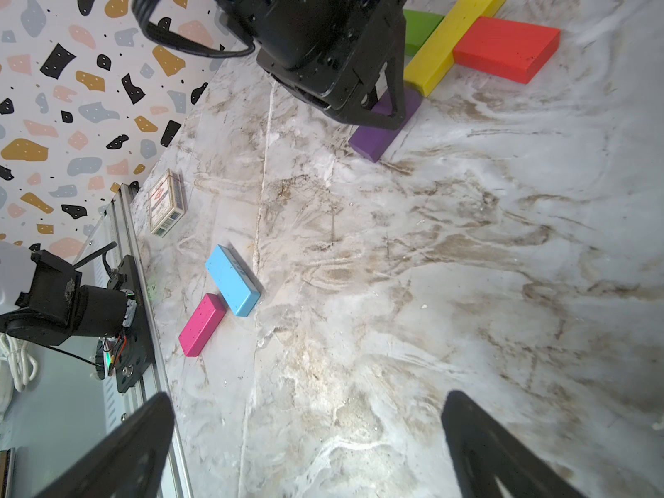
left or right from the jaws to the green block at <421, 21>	Right
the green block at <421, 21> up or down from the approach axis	Up
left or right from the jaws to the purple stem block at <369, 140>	Right
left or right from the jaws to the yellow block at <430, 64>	Right
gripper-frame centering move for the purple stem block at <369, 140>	Right: 5.0 cm, up: 5.7 cm
